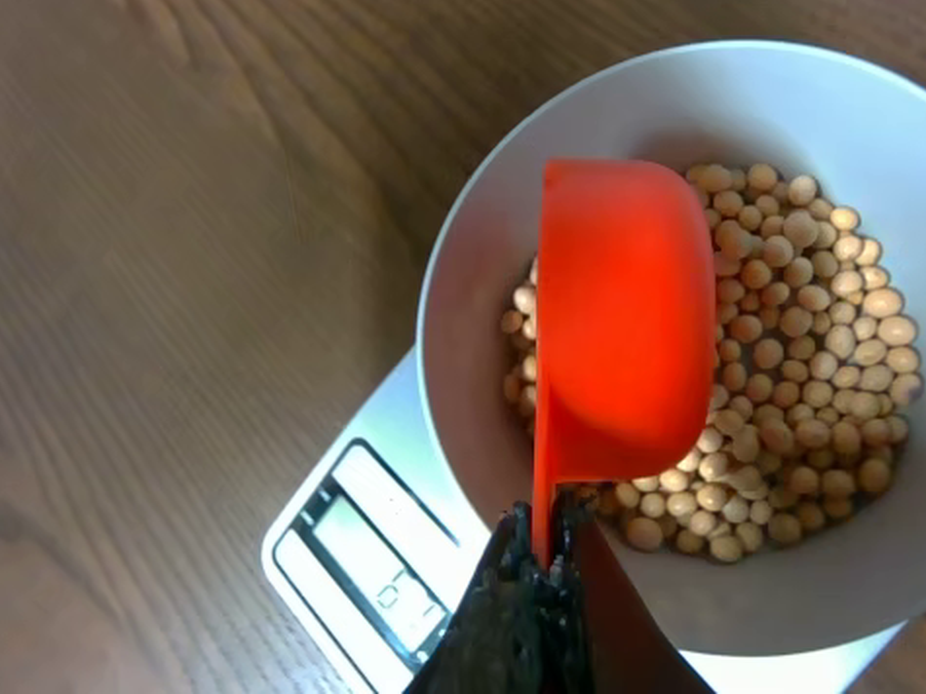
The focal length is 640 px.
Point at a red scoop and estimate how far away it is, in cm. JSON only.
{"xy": [626, 287], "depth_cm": 10.0}
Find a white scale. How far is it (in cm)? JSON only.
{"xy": [375, 539], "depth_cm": 20.1}
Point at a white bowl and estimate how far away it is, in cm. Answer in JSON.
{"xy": [735, 102], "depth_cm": 13.6}
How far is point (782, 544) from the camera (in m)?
0.144
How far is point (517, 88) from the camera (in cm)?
24.1
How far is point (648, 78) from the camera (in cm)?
13.4
